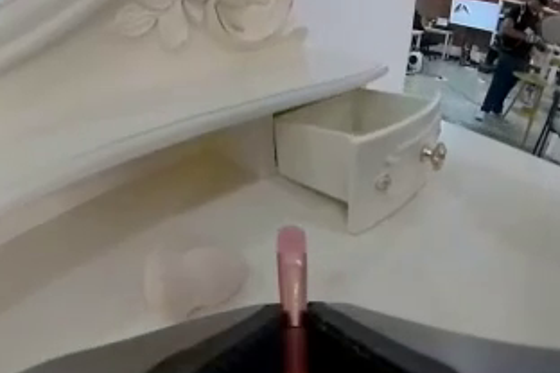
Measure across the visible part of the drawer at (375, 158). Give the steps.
Actual span ≈ 14.6 cm
Opposite edges: (279, 170), (443, 151)
Span in the image = √((443 - 279)² + (170 - 151)²) = 165 px
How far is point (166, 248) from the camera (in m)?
0.185
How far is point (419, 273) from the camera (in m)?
0.164
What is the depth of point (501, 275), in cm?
15.5
